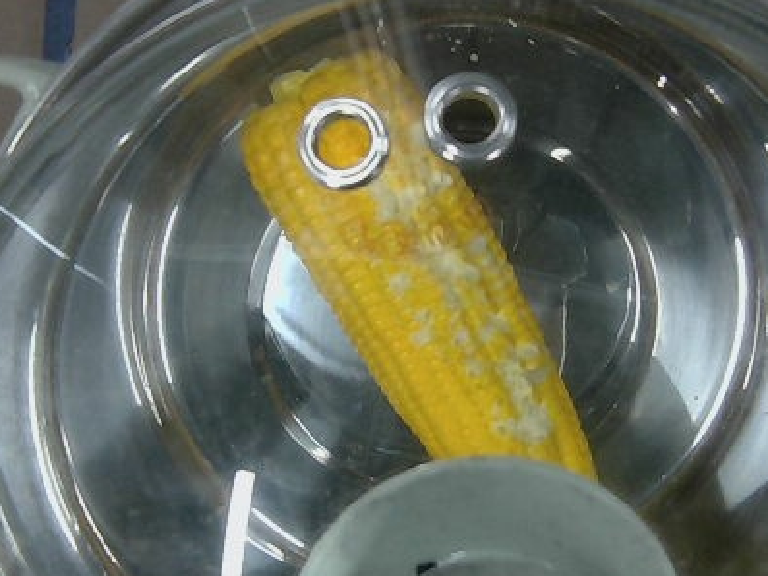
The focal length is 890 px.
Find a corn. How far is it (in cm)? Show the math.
Location: (401, 250)
Opposite edges: (344, 326), (497, 243)
Apparent span = √((497 − 344)² + (326 − 243)²) = 174 px
Physical span ≈ 4.9 cm
Distance from the camera = focal length × physical span / apparent span = 890 × 4.9 / 174 = 25.1 cm
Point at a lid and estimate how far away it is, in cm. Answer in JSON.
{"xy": [765, 275], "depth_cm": 25.8}
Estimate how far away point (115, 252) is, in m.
0.23
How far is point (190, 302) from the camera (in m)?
0.26
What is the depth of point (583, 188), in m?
0.27
